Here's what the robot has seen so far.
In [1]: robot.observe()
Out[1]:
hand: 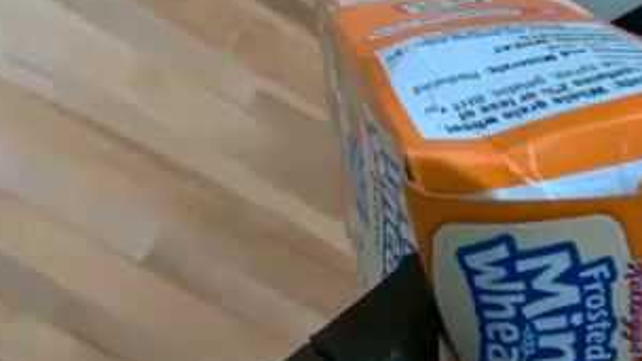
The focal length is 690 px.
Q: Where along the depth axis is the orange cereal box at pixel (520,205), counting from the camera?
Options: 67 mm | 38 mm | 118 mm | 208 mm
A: 67 mm
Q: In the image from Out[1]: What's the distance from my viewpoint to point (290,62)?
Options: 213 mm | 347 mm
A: 213 mm
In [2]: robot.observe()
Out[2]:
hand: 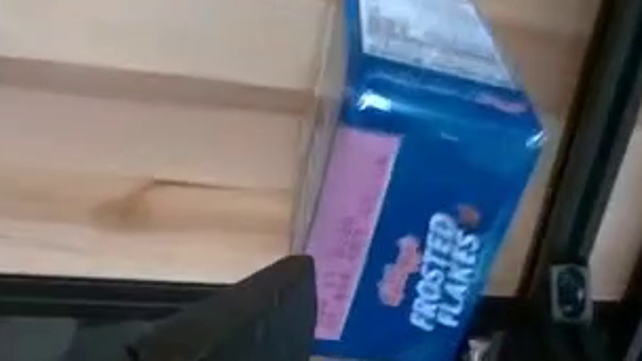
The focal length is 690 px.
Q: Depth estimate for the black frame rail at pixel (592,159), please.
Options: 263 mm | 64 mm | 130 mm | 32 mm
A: 263 mm
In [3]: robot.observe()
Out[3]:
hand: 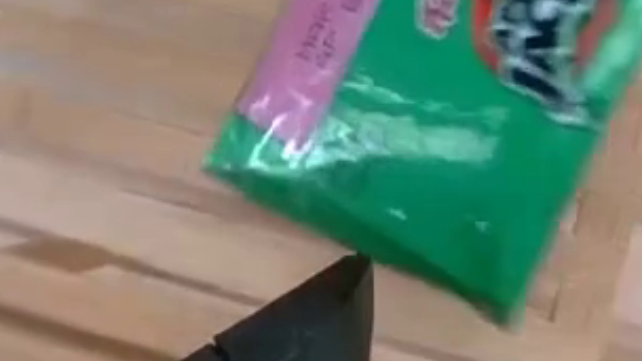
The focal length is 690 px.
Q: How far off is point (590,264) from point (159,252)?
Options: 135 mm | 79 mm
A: 135 mm
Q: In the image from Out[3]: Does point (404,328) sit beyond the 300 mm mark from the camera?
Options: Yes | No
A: No
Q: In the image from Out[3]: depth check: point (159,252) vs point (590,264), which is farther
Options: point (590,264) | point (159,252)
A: point (159,252)
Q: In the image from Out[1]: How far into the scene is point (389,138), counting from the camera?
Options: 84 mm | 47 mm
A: 84 mm
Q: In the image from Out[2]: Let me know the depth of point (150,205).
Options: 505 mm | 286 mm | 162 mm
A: 286 mm
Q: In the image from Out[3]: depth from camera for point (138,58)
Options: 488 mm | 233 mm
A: 233 mm
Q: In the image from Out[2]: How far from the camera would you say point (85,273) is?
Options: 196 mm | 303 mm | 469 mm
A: 303 mm
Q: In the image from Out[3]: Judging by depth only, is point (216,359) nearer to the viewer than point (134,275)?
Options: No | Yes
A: Yes
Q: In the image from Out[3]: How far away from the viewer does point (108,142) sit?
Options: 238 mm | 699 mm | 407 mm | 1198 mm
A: 238 mm
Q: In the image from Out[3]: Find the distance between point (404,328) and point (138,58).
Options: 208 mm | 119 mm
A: 119 mm
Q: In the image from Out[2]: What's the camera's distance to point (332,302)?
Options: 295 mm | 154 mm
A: 154 mm
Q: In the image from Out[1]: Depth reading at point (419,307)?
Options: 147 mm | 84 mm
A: 84 mm
